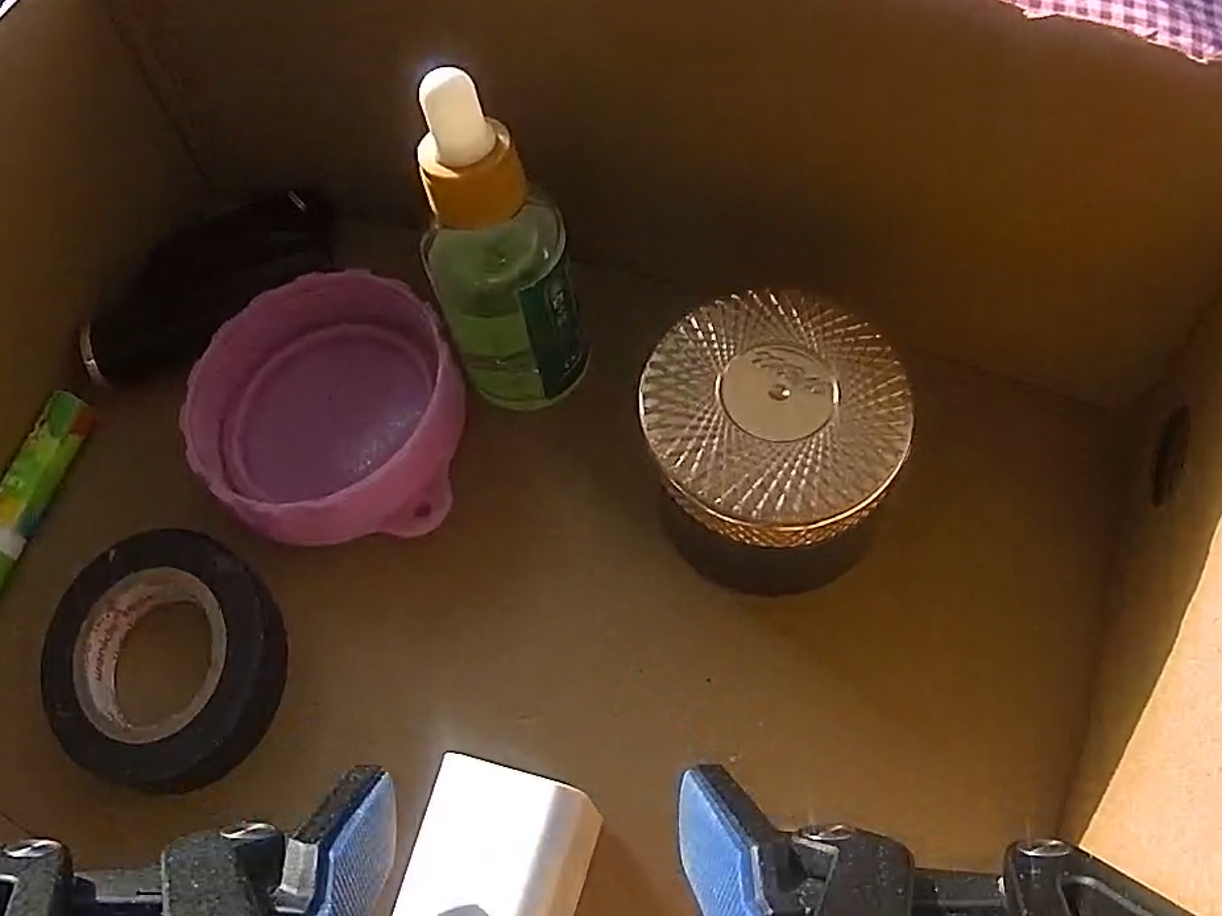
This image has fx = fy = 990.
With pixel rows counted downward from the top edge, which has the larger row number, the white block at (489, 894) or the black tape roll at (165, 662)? the white block
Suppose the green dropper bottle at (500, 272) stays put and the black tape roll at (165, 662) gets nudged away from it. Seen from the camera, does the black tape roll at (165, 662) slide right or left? left
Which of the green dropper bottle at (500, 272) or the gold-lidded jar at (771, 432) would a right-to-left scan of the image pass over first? the gold-lidded jar
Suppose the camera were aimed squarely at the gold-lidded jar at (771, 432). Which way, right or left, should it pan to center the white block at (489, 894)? left
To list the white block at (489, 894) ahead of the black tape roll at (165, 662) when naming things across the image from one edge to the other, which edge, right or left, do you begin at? right
